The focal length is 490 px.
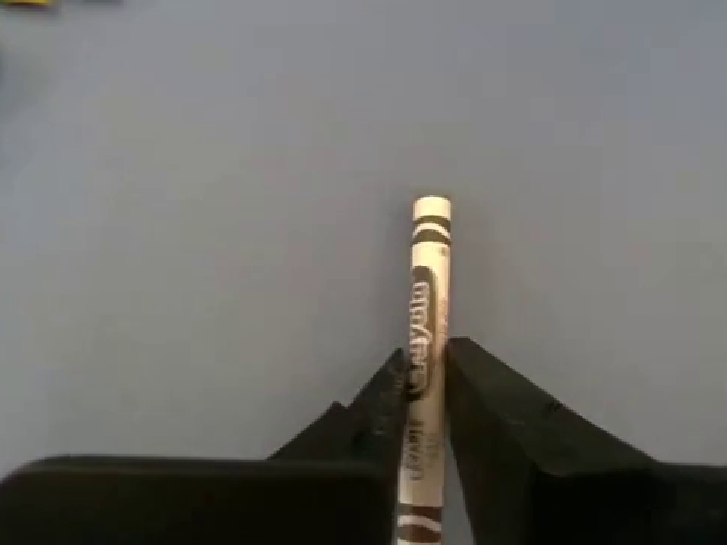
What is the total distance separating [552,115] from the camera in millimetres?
120

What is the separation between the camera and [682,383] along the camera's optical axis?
0.102m

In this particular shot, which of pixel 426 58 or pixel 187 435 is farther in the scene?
pixel 426 58

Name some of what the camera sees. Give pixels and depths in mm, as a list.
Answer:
- grey-white crayon (427,303): 97 mm

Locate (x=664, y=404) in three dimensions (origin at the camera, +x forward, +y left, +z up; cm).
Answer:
(10.1, -6.3, -2.8)

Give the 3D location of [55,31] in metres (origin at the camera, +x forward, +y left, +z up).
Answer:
(0.121, 0.076, 0.060)

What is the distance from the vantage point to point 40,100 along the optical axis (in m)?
0.115

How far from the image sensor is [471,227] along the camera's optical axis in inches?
4.35

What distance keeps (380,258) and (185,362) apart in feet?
0.151

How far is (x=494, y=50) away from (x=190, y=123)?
0.078 metres

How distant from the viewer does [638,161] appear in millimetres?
117

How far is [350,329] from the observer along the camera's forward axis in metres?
0.103

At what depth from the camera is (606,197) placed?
0.114 m

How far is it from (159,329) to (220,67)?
6.5 centimetres

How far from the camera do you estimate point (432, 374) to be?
92mm

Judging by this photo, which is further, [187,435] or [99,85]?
[99,85]

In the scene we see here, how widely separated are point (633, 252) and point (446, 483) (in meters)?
0.066
